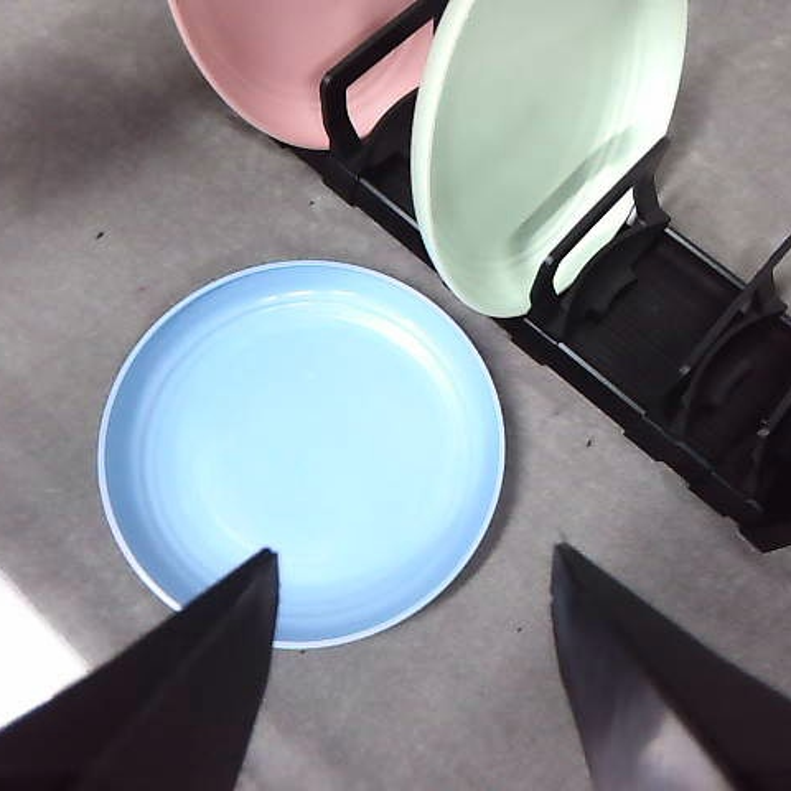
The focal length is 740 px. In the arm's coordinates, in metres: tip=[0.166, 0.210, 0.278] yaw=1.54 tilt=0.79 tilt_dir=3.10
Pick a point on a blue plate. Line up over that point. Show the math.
Blue plate: at (307, 412)
Where the gripper would land: (403, 671)
Offset right in the image: about -0.053 m
Offset up in the image: about 0.128 m
Image right, in the arm's axes = (cos(yaw), sin(yaw)) = (cos(1.54), sin(1.54)) = (0.031, 1.000)
Image up, in the arm's axes = (-sin(yaw), cos(yaw)) = (-1.000, 0.031)
Move = offset right * image right + offset up * image up = -0.053 * (0.031, 1.000) + 0.128 * (-1.000, 0.031) = (-0.130, -0.049) m
Goal = tip + move = (0.166, 0.210) + (-0.130, -0.049) = (0.036, 0.161) m
Length of the move = sqrt((-0.130)^2 + (-0.049)^2) = 0.139 m
Lined up already (within 0.02 m)? 0.139 >= 0.02, so no
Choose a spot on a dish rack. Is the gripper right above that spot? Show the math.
Dish rack: at (757, 404)
Where the gripper would land: (403, 671)
Offset right in the image: about 0.193 m
Offset up in the image: about 0.139 m
Image right, in the arm's axes = (cos(yaw), sin(yaw)) = (cos(1.54), sin(1.54)) = (0.031, 1.000)
Image up, in the arm's axes = (-sin(yaw), cos(yaw)) = (-1.000, 0.031)
Move = offset right * image right + offset up * image up = 0.193 * (0.031, 1.000) + 0.139 * (-1.000, 0.031) = (-0.133, 0.197) m
Goal = tip + move = (0.166, 0.210) + (-0.133, 0.197) = (0.033, 0.407) m
Length of the move = sqrt((-0.133)^2 + 0.197^2) = 0.238 m
Lined up (within 0.02 m)? 0.238 >= 0.02, so no
